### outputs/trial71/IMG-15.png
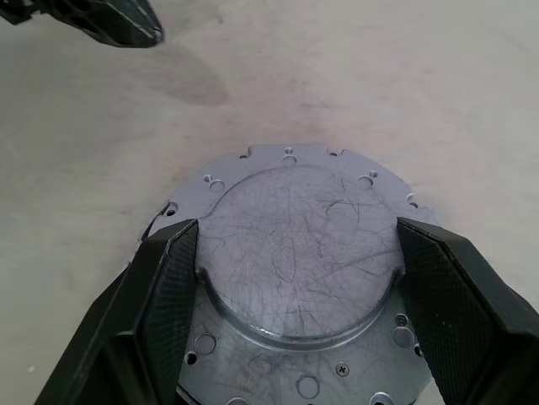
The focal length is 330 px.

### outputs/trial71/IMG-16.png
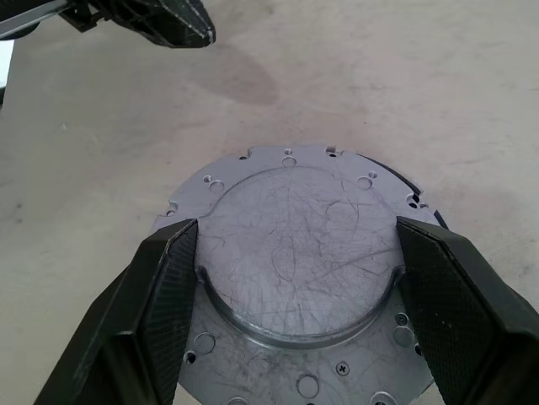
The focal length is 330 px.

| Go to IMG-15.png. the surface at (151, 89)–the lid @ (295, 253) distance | 5.5 inches |
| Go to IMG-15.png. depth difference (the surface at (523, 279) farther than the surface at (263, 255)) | 1.1 inches |
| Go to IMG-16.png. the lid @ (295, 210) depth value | 4.0 inches |
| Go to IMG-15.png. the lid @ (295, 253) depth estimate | 3.7 inches |
